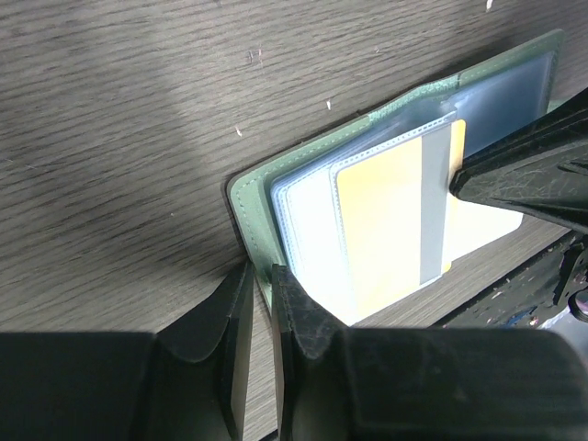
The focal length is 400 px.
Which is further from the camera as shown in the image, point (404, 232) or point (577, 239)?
point (577, 239)

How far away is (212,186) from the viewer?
4.93 inches

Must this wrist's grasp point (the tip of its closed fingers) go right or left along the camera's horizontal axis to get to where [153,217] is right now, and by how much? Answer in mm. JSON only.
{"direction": "left", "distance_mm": 29}

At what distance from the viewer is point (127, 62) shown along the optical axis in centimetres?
9.5

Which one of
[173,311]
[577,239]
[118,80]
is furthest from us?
[577,239]

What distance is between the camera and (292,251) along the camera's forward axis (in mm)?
147

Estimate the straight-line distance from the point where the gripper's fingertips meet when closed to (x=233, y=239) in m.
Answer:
0.02

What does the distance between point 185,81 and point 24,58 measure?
0.04 meters

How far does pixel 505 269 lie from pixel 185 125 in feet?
0.88

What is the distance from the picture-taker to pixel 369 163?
146 millimetres

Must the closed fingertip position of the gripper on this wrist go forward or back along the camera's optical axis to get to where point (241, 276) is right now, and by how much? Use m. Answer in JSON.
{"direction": "back", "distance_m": 0.023}

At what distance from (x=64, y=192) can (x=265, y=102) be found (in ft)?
0.21

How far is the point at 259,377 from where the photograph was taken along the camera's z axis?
0.616ft

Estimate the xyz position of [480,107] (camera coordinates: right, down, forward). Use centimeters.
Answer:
(7.8, -4.7, 17.1)

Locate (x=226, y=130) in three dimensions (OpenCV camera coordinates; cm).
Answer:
(-2.1, -2.7, 11.9)

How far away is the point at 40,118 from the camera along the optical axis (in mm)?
90

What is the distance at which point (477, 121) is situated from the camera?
0.571 feet

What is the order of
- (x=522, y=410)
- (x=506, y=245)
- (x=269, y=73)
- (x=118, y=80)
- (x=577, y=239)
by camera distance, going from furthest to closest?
(x=577, y=239), (x=506, y=245), (x=269, y=73), (x=118, y=80), (x=522, y=410)

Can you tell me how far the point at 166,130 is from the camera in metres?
0.11

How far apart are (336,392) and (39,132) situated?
0.301 ft

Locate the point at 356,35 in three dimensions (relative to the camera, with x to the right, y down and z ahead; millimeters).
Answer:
(20, -60, 130)

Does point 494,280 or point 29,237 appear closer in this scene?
point 29,237

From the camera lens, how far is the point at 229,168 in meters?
0.13

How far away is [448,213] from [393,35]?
8.4 cm

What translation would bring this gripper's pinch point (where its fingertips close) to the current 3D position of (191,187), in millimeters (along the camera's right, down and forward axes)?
(-18, -29, -27)

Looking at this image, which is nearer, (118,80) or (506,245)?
(118,80)
